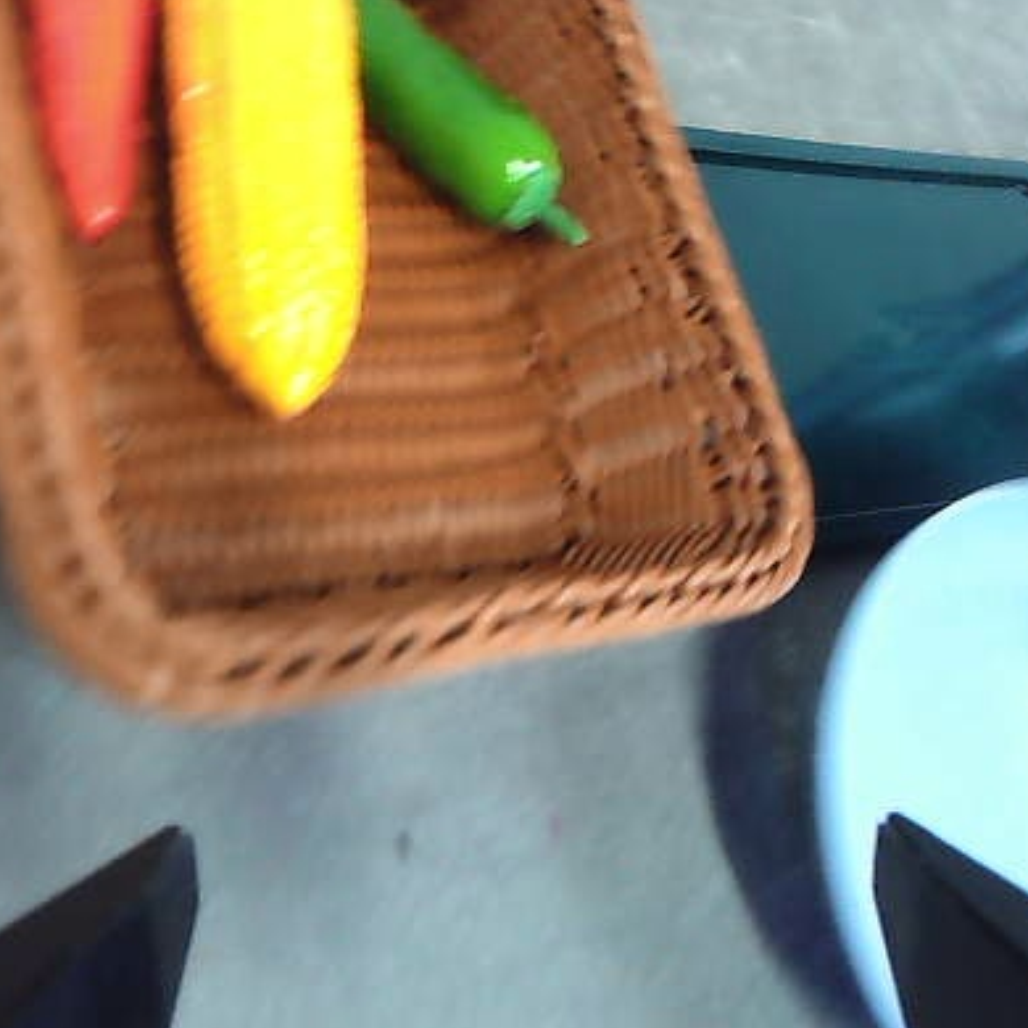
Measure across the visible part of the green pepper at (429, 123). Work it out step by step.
True span ≈ 3.1 cm
Edges: (404, 152), (476, 71)
Apparent span = √((476 - 404)² + (152 - 71)²) = 108 px
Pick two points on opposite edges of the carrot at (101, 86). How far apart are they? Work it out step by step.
True span ≈ 2.6 cm
Edges: (35, 86), (146, 86)
Apparent span = 146 - 35 = 111 px
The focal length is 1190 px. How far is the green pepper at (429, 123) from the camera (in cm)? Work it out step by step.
Depth = focal length · true span / apparent span = 1190 · 3.1 / 108 = 34.2 cm
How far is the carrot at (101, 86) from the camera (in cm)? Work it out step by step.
Depth = focal length · true span / apparent span = 1190 · 2.6 / 111 = 27.9 cm
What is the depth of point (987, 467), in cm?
45.8
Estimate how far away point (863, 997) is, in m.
0.35
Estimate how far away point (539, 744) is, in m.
0.33
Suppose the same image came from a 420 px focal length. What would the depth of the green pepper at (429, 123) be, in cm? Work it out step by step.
Depth = focal length · true span / apparent span = 420 · 3.1 / 108 = 12.1 cm
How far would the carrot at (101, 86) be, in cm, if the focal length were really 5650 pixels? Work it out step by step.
Depth = focal length · true span / apparent span = 5650 · 2.6 / 111 = 132.3 cm
